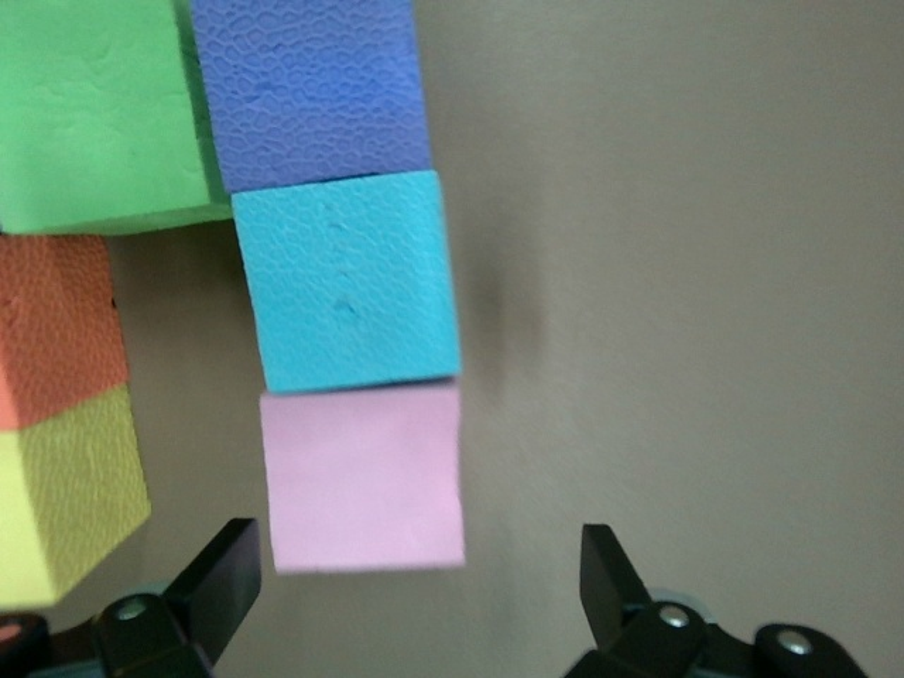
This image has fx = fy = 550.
[request] Which object is closer to the gripper's fingertips, the pink block at pixel 362,479 or the light blue block at pixel 351,278?
[A] the pink block
[B] the light blue block
[reply] [A]
[request] Retreating from the purple block at pixel 308,88: gripper down or up in the image?
[A] down
[B] up
[reply] [A]
[request] Should the gripper translate right or left in the image frame to decrease separation from the purple block at pixel 308,88?
[A] left
[B] right
[reply] [A]
